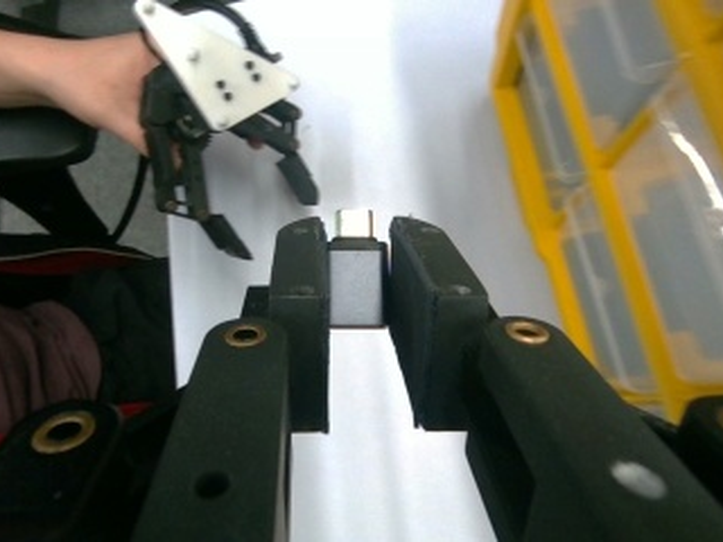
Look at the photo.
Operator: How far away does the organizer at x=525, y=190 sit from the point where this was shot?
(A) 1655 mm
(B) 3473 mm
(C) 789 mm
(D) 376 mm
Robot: D
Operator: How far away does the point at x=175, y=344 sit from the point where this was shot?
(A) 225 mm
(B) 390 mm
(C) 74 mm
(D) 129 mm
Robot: B
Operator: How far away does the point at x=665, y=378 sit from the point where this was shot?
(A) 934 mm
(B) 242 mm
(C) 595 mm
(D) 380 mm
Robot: B
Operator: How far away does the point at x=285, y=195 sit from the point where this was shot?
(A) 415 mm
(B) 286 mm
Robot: A
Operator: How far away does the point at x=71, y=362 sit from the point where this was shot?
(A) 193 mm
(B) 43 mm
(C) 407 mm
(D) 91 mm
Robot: C
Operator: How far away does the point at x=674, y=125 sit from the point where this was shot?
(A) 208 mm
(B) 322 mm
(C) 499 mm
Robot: A
